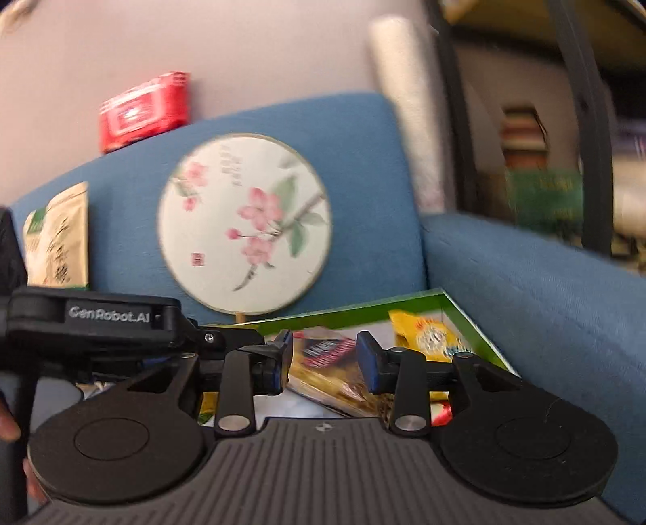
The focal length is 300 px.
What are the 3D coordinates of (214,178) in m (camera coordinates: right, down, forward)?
(-0.120, -0.094, 0.300)

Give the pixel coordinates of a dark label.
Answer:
(323, 351)

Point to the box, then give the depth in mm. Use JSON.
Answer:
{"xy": [363, 311], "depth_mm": 296}

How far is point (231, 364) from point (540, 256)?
0.221 metres

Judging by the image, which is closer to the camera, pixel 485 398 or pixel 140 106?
pixel 485 398

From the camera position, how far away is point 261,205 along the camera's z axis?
30.4cm

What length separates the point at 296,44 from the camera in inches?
15.06

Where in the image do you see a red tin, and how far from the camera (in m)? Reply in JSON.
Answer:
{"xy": [145, 108], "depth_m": 0.348}

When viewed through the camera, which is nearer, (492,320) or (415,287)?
(492,320)

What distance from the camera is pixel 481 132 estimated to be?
398 millimetres

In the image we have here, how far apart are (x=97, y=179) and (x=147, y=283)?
7.86 inches

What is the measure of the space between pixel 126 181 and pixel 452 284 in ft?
1.430

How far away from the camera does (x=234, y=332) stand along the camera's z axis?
14.3 cm

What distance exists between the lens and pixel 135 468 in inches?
1.44

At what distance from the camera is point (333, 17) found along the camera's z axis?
0.371 metres

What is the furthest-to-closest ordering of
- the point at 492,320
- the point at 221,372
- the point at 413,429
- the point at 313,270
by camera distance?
the point at 313,270
the point at 492,320
the point at 221,372
the point at 413,429

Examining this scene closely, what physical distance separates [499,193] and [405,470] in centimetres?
40.9

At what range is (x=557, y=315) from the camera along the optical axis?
0.422ft

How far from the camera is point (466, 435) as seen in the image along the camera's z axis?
49 mm

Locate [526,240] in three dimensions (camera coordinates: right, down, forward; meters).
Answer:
(0.176, -0.023, 0.222)

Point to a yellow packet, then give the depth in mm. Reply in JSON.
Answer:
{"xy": [427, 335], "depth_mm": 200}
